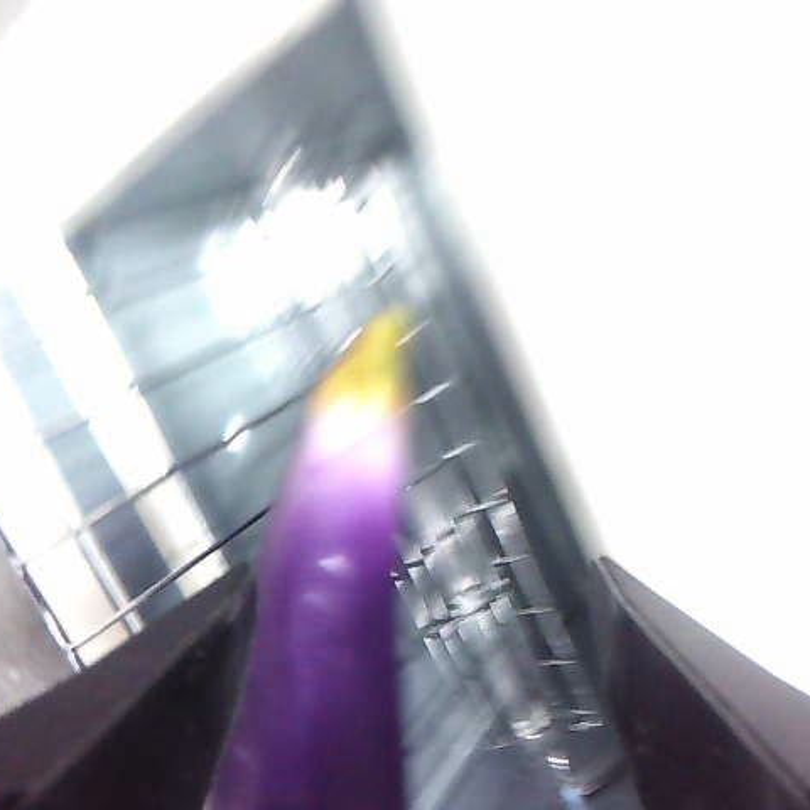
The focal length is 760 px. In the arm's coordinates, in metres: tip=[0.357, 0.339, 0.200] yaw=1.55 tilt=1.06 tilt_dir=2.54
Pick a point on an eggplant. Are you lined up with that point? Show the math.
Eggplant: pixel (321, 626)
Going straight down, the gripper lands at: (23, 667)
Offset right in the picture ≈ 0.024 m
Offset up in the picture ≈ 0.002 m
Picture right, in the arm's axes = (cos(yaw), sin(yaw)) = (cos(1.55), sin(1.55)) = (0.021, 1.000)
Picture up, in the arm's axes = (-sin(yaw), cos(yaw)) = (-1.000, 0.021)
Move = offset right × picture right + offset up × picture up = 0.024 × (0.021, 1.000) + 0.002 × (-1.000, 0.021) = (-0.001, 0.024) m
New position = tip + move = (0.357, 0.339) + (-0.001, 0.024) = (0.356, 0.363) m
Distance to move = √((-0.001)² + 0.024²) = 0.024 m
Lined up (within 0.02 m)? 0.024 ≥ 0.02, so no
